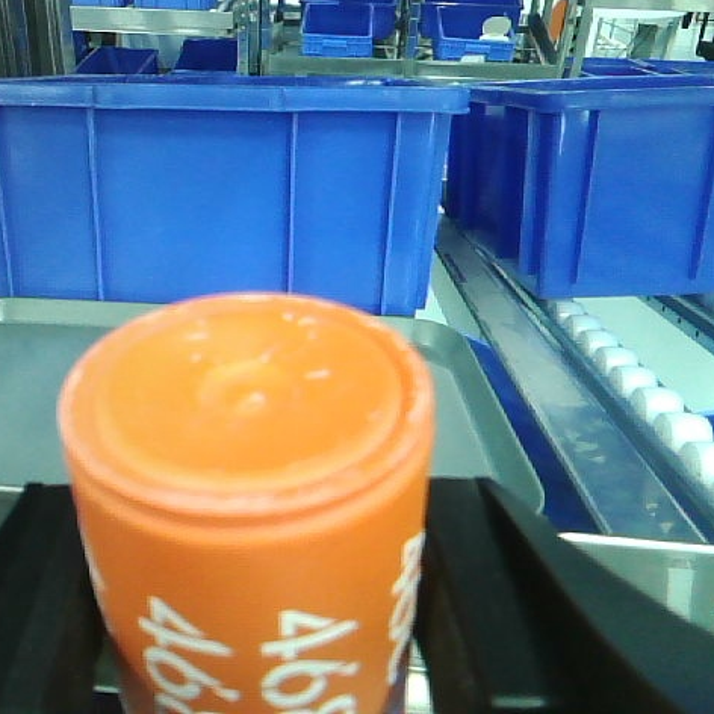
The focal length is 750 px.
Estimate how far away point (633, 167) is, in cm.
61.4
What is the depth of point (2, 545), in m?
0.095
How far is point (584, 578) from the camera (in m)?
0.081
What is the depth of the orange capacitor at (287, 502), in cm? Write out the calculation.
Real size ≈ 4.0 cm
Opposite edges: (74, 502), (427, 502)
Size in the image = 427 − 74 = 353 px
Depth = focal length × real size / size in the image = 750 × 4.0 / 353 = 8.5 cm
